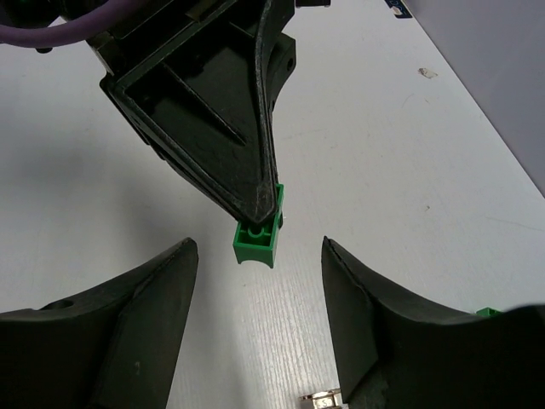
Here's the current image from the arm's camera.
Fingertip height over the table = 19.2 centimetres.
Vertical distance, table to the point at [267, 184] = 21.9 centimetres.
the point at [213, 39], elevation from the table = 23.5 centimetres.
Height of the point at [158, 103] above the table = 22.3 centimetres.
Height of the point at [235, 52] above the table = 23.3 centimetres.
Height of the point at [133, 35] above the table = 24.1 centimetres.
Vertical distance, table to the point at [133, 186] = 0.0 centimetres.
